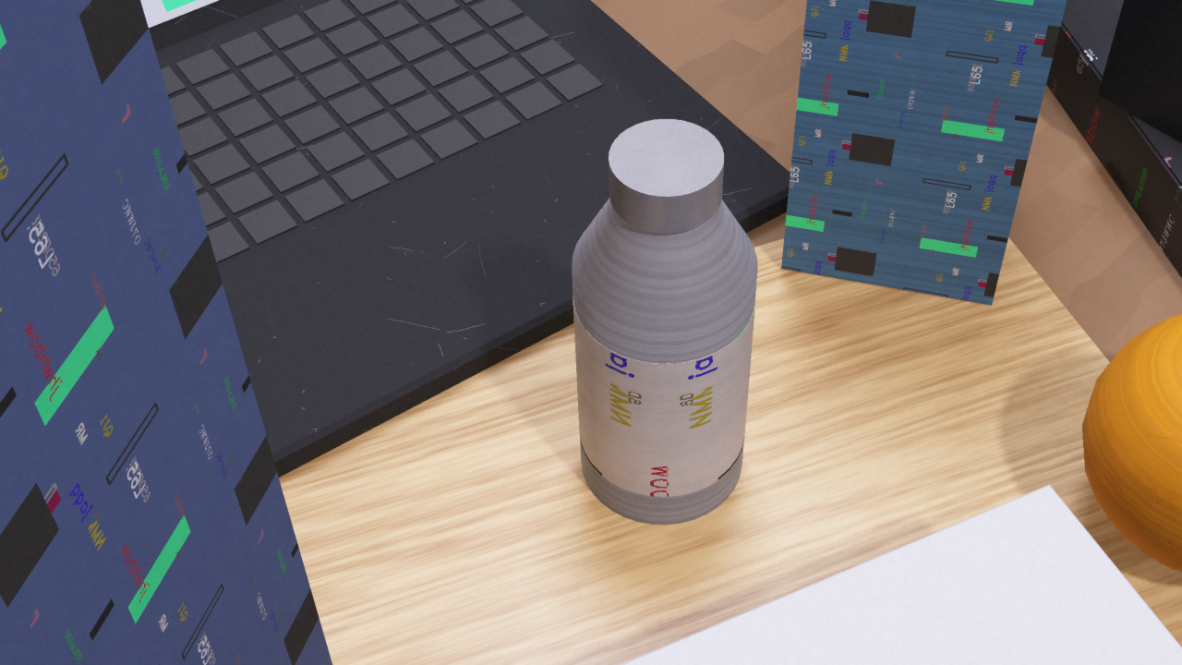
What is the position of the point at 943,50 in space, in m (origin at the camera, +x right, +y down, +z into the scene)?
(0.106, -0.085, 0.471)

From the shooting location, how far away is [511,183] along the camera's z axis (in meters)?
0.574

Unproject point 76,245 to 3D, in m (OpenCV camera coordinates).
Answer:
(-0.083, -0.014, 0.253)

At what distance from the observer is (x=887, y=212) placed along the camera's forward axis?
524 millimetres

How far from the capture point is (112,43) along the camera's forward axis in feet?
0.821

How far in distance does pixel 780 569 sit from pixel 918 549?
7.8 centimetres

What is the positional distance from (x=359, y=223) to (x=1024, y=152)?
0.231 m

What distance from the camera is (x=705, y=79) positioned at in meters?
0.630

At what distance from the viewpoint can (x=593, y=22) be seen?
637 millimetres

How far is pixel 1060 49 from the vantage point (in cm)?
60.5

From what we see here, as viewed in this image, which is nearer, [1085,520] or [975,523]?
[975,523]

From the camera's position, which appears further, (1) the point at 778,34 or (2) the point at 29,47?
(1) the point at 778,34

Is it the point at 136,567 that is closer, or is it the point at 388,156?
the point at 136,567

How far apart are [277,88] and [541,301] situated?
15.7 cm

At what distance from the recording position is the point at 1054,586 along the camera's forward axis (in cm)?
39.5

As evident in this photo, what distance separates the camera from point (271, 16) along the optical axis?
0.645 metres

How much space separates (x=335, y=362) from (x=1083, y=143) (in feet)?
0.971
